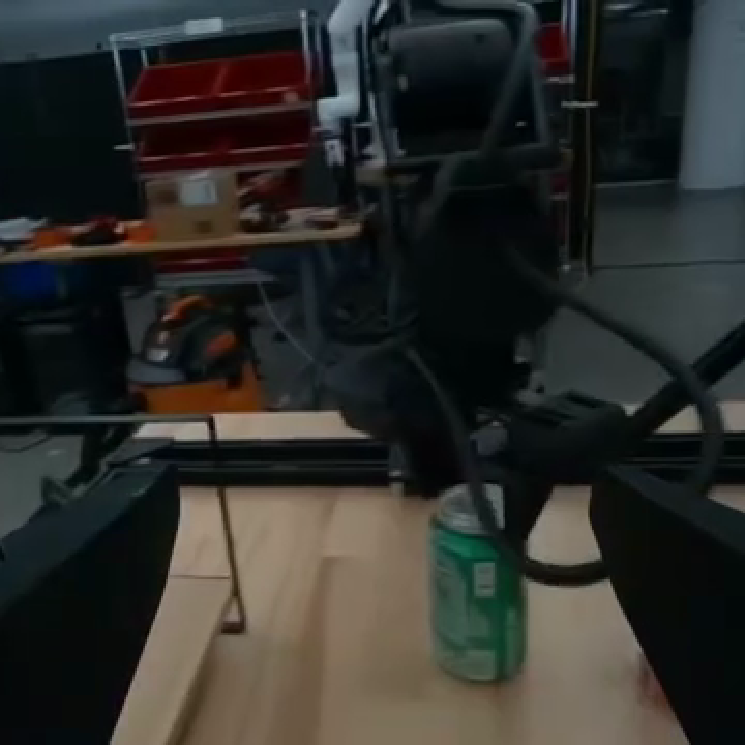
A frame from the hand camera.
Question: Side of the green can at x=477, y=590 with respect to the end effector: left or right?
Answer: Right

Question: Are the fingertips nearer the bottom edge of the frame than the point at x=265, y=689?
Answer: No

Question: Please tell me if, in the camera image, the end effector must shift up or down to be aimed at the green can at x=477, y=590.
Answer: Down

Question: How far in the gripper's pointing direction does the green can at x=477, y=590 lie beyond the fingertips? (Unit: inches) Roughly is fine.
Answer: 10 in

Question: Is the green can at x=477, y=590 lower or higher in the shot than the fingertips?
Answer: Lower

